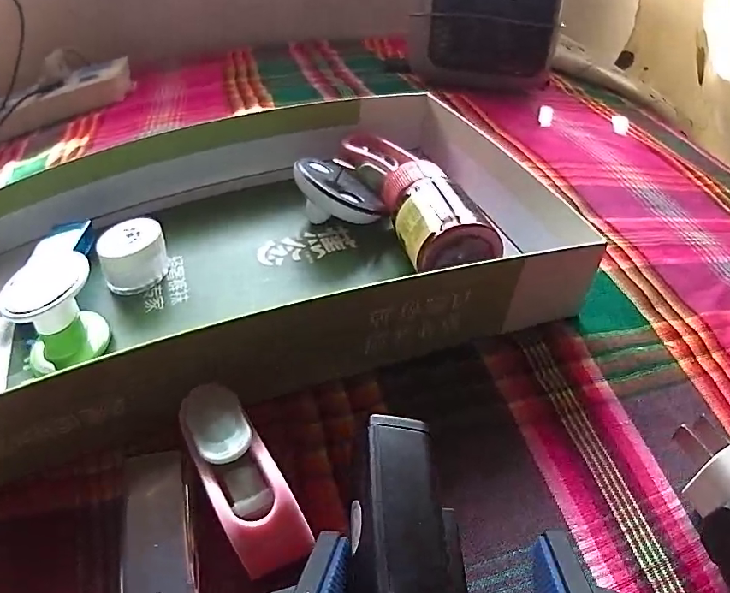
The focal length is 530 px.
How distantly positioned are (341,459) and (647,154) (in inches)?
12.84

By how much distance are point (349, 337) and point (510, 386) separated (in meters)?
0.06

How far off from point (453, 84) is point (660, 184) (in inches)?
7.18

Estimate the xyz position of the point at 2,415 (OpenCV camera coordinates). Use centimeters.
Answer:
(-9.9, 2.5, 11.5)

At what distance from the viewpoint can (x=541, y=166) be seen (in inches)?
11.57

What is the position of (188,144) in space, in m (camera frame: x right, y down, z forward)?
(-0.086, -0.076, 0.241)

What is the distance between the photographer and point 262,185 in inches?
10.16

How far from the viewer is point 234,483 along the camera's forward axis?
0.12m

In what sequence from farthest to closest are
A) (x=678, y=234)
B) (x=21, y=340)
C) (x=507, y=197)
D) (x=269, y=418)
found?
(x=678, y=234), (x=507, y=197), (x=21, y=340), (x=269, y=418)

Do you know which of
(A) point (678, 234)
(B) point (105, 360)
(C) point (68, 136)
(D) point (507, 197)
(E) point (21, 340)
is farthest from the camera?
(C) point (68, 136)

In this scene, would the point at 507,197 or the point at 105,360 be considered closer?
the point at 105,360

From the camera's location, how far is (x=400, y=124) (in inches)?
10.88

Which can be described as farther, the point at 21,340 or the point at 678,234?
the point at 678,234

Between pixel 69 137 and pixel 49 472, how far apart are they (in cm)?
30.1

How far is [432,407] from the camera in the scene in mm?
156

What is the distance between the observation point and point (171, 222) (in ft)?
0.77

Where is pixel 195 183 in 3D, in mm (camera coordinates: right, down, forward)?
(-84, -59, 251)

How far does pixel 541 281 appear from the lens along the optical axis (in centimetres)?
16.9

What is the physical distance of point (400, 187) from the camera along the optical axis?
208 mm

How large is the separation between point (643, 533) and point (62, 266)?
200mm

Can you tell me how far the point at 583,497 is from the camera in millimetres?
132

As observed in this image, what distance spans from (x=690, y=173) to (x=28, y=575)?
42.3 centimetres

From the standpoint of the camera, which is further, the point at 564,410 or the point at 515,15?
the point at 515,15
